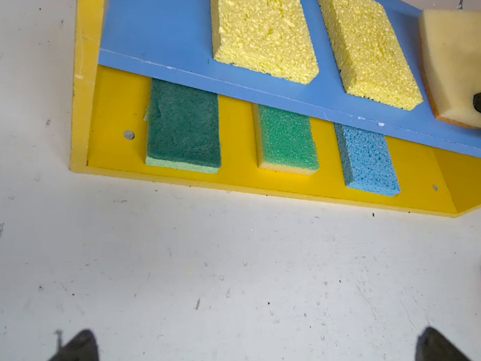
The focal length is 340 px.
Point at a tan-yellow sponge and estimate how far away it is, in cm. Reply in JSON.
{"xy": [259, 25], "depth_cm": 23.7}
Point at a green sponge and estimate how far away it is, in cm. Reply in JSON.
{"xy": [183, 109], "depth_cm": 33.5}
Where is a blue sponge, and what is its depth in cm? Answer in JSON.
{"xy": [369, 173], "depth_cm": 42.1}
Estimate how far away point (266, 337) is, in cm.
29.7
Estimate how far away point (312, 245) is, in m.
0.36
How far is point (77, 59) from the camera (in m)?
0.19
